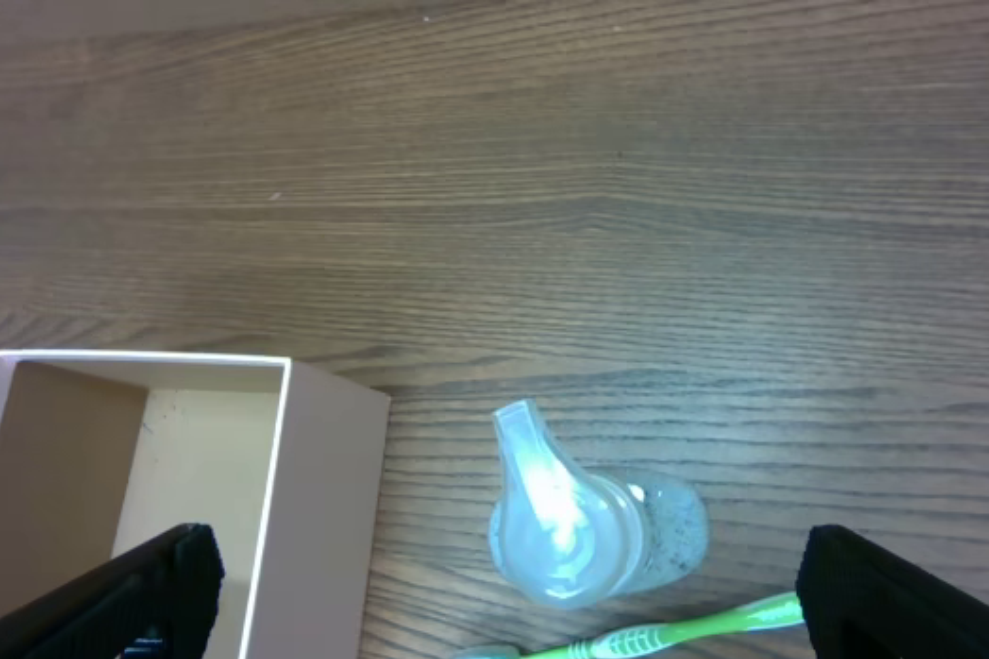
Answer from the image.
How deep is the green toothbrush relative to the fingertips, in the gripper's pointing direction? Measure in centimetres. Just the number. 13.1
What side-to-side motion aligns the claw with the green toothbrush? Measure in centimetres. 6.5 right
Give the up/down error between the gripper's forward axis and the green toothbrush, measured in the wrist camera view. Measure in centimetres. 18.2 down
